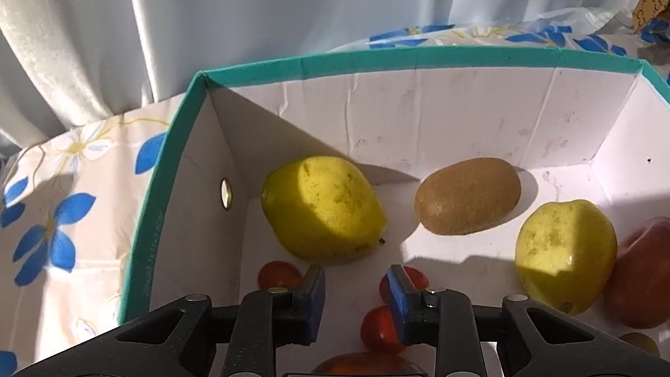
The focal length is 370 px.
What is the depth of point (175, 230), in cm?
14.2
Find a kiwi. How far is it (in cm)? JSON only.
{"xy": [467, 196], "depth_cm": 21.3}
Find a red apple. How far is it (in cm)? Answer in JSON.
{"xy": [651, 273], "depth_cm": 14.9}
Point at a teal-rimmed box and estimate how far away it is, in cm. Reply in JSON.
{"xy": [154, 204], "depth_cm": 12.9}
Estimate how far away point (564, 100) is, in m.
0.215
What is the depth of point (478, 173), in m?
0.219
